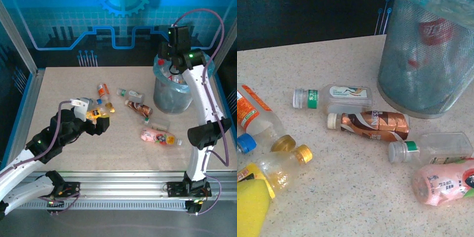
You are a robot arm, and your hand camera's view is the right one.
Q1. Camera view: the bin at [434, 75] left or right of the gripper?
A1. Right.

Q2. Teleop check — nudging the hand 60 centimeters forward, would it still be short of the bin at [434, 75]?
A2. No.

